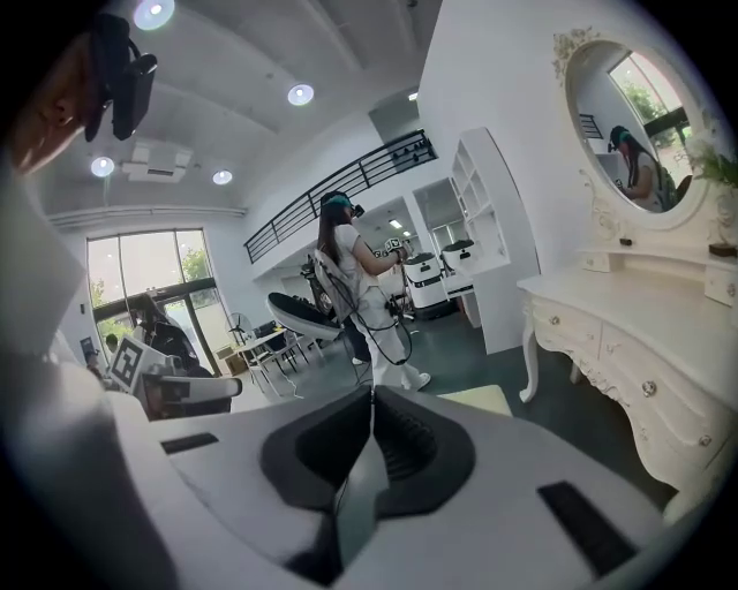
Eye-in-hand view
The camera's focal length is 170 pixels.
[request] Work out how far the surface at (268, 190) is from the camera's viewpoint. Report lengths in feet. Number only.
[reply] 14.1
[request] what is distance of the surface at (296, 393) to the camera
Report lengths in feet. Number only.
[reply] 6.2
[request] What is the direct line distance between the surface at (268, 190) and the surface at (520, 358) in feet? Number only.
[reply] 21.5
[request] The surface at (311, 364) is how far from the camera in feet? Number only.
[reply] 8.8
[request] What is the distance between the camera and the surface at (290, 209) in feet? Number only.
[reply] 13.9
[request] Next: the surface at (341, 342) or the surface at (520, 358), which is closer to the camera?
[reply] surface at (520, 358)
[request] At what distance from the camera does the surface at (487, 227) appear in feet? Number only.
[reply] 5.6
